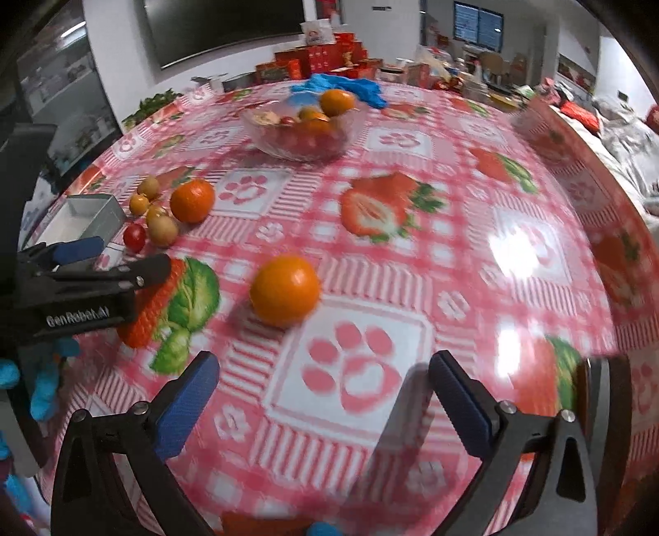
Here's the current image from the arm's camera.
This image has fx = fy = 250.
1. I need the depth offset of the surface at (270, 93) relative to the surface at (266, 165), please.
by 7.5 in
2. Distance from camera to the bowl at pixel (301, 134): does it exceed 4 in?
yep
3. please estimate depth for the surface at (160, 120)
The surface at (160, 120) sits about 15.4 in away.
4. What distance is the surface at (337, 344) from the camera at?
5.0 in.
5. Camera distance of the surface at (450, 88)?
27.8 in or so.
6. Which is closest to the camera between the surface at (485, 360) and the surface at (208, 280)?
The surface at (485, 360).
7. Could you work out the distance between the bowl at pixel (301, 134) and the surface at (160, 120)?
Close to 18.3 in.
